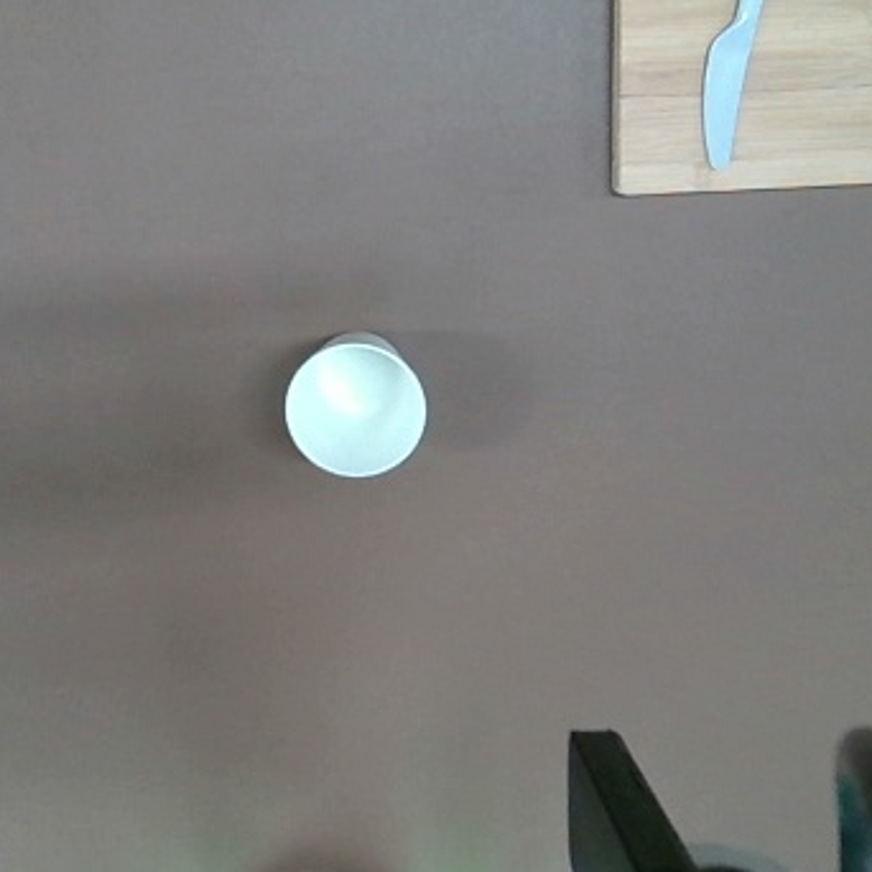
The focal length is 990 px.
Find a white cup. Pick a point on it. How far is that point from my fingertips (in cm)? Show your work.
Where the fingertips would meet: at (277, 748), depth ~ 16.4 cm
White cup: at (355, 404), depth ~ 59.4 cm
Ahead = object depth - fingertip depth = 59.4 - 16.4 = 43.0 cm
Right of the fingertips ~ 1.9 cm
Down from the fingertips ~ -5.1 cm
Total distance = sqrt(ahead**2 + right**2 + down**2) = sqrt(43.0**2 + 1.9**2 + (-5.1)**2) = 43.3 cm
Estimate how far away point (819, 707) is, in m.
0.67
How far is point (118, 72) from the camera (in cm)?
57.7
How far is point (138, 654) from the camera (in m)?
0.67
